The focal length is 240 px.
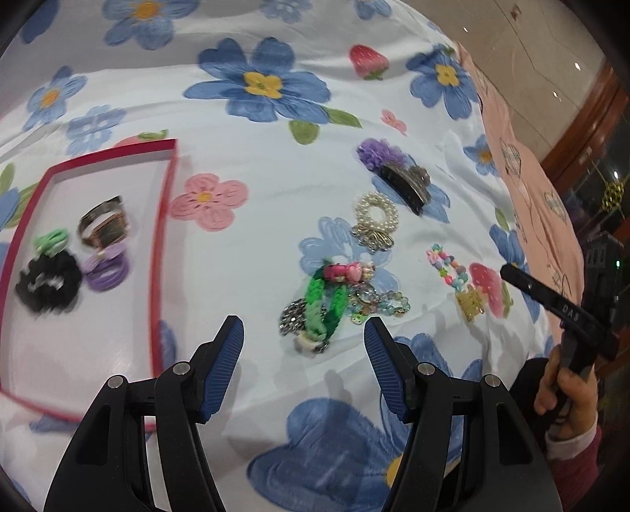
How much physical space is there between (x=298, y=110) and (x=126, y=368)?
43.4 cm

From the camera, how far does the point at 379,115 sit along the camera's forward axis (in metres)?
0.474

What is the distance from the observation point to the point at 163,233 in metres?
0.194

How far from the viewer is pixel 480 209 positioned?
0.435 meters

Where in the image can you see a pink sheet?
(528, 166)

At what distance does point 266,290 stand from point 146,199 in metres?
0.162

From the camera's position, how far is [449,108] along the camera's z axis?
0.485m

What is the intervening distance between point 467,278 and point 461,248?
5.5 centimetres

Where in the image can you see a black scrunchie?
[47, 284]

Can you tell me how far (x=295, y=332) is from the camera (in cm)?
18.9

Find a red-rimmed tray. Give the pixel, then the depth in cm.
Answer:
(158, 236), 17.8 cm

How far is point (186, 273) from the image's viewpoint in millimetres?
188

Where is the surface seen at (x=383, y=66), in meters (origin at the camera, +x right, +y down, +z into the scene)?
(0.200, -0.480, 0.440)

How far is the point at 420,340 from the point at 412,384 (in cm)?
15.3

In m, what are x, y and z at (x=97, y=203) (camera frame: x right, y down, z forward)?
(-0.230, -0.062, 0.194)

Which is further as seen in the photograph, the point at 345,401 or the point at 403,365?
the point at 345,401

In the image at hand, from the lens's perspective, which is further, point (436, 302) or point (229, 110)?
point (229, 110)

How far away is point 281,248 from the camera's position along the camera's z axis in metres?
0.227

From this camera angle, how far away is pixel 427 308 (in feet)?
0.776

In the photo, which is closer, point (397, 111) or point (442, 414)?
point (442, 414)

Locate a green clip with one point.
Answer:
(51, 241)

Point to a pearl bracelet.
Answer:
(374,219)

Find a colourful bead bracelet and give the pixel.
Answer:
[449,266]
